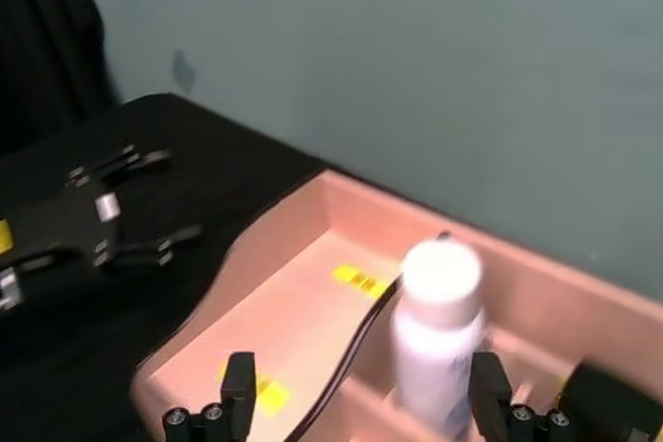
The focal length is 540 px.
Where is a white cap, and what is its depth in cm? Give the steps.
Location: (442, 269)
Opposite edges: (442, 239), (442, 327)
Apparent size = 327 − 239 = 88 px
True size ≈ 4.0 cm
Distance = focal length × true size ÷ apparent size = 540 × 4.0 ÷ 88 = 24.5 cm
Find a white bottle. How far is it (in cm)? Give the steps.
Location: (439, 323)
Opposite edges: (392, 340), (483, 340)
Apparent size = 483 − 392 = 91 px
True size ≈ 4.2 cm
Distance = focal length × true size ÷ apparent size = 540 × 4.2 ÷ 91 = 24.9 cm
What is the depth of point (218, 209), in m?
0.601
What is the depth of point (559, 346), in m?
0.323
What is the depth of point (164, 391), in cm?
32.0
